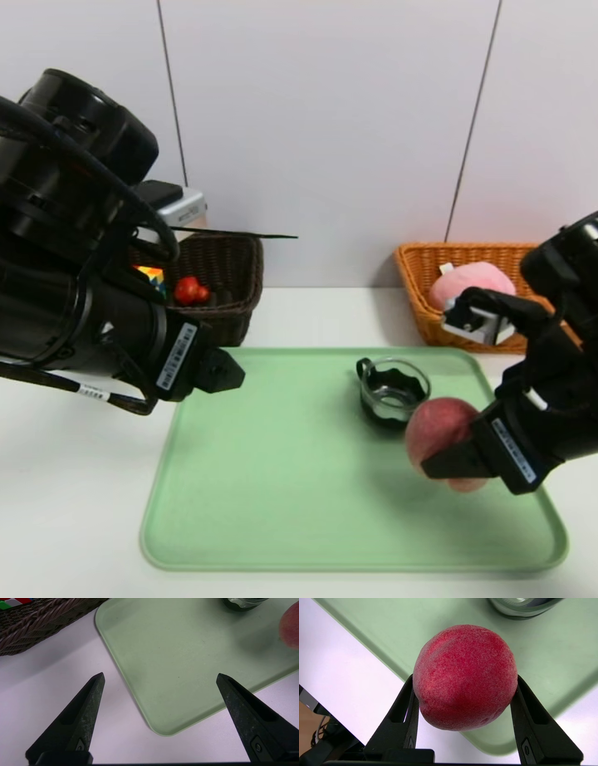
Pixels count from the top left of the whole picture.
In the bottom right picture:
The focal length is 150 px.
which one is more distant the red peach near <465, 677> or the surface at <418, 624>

Out of the red peach near <465, 677> and the surface at <418, 624>, the one further from the camera is the surface at <418, 624>.

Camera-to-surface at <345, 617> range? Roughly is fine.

The camera's distance to the surface at <345, 617> comes out to 21 cm.

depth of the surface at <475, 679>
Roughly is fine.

The depth of the surface at <475, 679> is 8 cm.

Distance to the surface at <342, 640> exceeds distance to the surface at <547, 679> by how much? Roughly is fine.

Along the optical axis, the surface at <342, 640> is offset behind the surface at <547, 679> by 5 cm.

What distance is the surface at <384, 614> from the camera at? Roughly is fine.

From where the picture was taken, the surface at <384, 614> is about 20 cm away.

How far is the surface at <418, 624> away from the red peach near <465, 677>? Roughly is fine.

The estimated distance from the red peach near <465, 677> to the surface at <418, 624> is 14 cm.

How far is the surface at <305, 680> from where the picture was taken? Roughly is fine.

The range from the camera to the surface at <305, 680> is 25 cm.

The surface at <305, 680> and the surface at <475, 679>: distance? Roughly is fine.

The segment joining the surface at <305, 680> and the surface at <475, 679> has a length of 30 cm.

